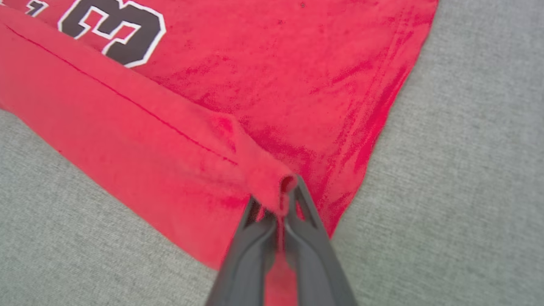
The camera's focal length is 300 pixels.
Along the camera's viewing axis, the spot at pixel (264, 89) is 16.8 cm out.
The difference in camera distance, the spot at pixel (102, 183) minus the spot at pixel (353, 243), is 2.5 cm.
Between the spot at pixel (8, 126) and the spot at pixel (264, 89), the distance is 16.6 cm.
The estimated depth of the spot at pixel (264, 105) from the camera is 16.4 cm.
